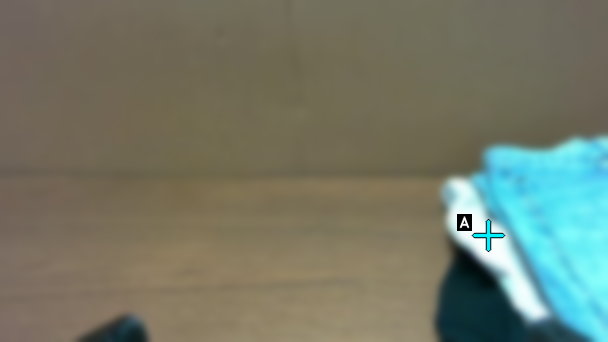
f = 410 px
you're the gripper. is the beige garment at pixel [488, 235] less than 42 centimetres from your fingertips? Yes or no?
Yes.

